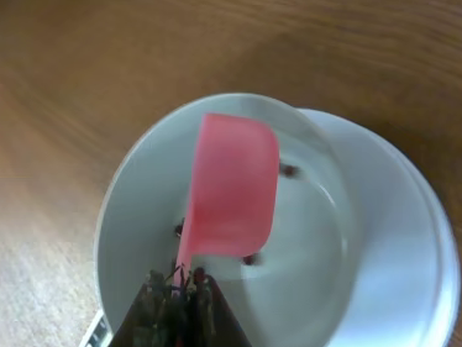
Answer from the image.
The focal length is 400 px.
width of the scoop in scene: 0.9 in
the scoop depth from viewpoint: 4.3 in
the bowl camera range: 6.9 in
the scoop longest dimension: 1.6 in
